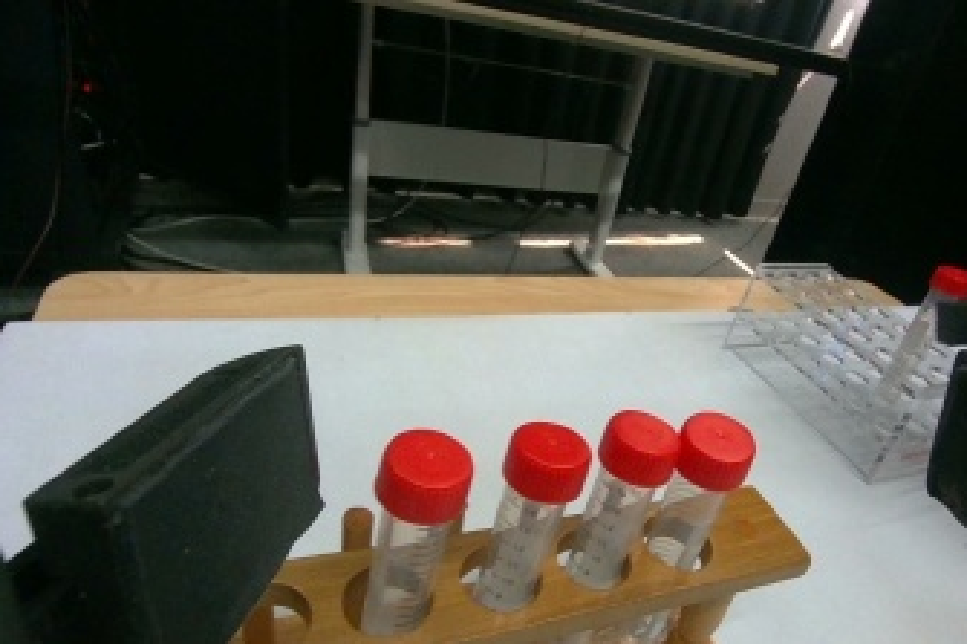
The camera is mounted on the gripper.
1. How far is the red cap near x=425, y=475 from where the picture was taken?
[A] 0.074 meters
[B] 0.138 meters
B
2. the red cap near x=425, y=475, width
0.019 meters.
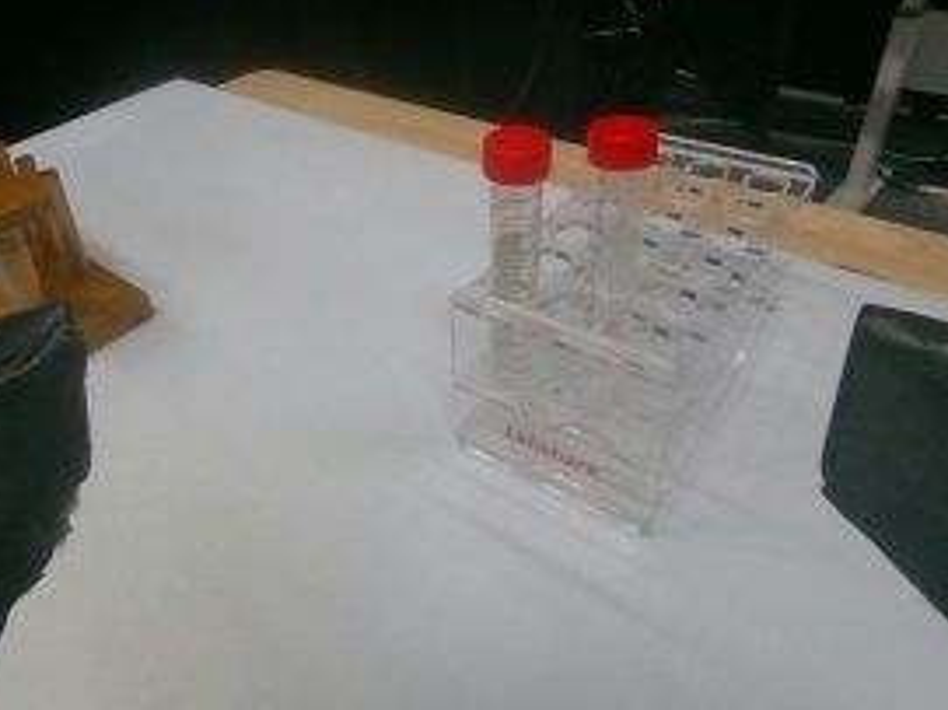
3. How far is the wooden rack from where the picture was taken?
[A] 0.216 meters
[B] 0.316 meters
B
